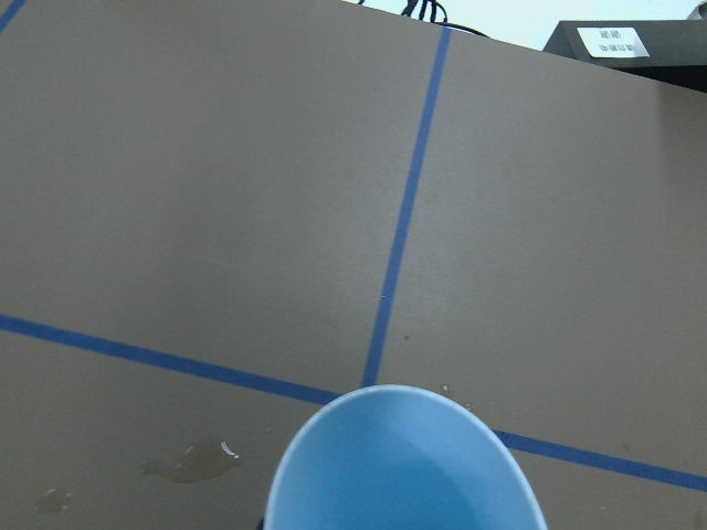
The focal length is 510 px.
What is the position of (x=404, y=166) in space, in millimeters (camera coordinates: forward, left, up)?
(442, -44, 84)

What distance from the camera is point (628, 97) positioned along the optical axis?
506 mm

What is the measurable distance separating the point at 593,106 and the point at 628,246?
0.503ft

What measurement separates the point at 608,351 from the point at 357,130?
0.274 m

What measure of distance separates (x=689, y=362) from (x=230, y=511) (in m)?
0.353

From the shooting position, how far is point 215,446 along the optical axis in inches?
13.03

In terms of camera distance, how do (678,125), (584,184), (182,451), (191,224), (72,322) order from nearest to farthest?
1. (182,451)
2. (72,322)
3. (191,224)
4. (584,184)
5. (678,125)

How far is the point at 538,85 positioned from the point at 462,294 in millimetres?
245

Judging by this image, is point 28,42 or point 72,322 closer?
point 72,322

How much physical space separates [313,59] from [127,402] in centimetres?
34.0

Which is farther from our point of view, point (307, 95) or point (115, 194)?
point (307, 95)

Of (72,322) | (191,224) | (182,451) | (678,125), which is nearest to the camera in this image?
(182,451)

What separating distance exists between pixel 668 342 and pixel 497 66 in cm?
29.8

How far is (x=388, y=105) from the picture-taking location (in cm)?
46.9

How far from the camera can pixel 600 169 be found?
464 millimetres

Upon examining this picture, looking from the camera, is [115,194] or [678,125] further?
[678,125]

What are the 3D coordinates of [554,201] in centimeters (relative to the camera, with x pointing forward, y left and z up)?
(44.3, -17.4, 5.4)

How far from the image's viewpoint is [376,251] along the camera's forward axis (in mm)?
404

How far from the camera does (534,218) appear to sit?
0.434m

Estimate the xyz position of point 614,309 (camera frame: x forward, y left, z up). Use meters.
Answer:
(0.405, -0.208, -0.037)

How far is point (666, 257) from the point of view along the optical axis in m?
0.431

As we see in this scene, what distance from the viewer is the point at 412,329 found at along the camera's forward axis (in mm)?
380

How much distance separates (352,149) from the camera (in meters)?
0.443
